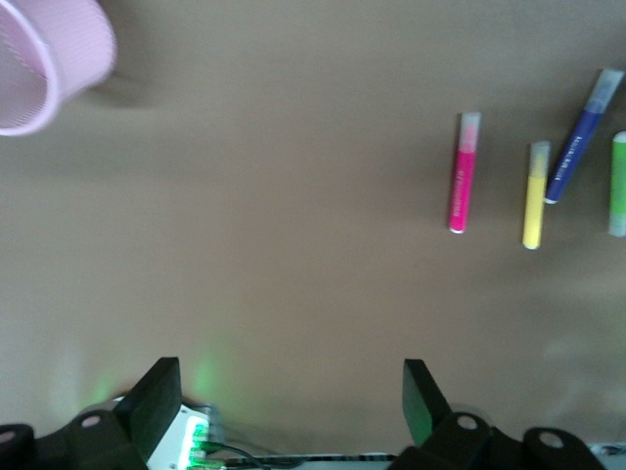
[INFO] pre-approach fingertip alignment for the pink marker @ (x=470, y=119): right: 0.15 meters / up: 0.15 meters
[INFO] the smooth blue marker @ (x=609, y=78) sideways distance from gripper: right: 0.27 meters
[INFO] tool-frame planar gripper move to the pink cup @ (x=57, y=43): left: 0.15 meters / up: 0.17 meters
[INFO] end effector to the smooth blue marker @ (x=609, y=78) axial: 0.18 meters
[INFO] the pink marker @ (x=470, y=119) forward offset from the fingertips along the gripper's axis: 0.19 meters
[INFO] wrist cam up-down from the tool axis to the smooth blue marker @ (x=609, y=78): up: 0.19 meters
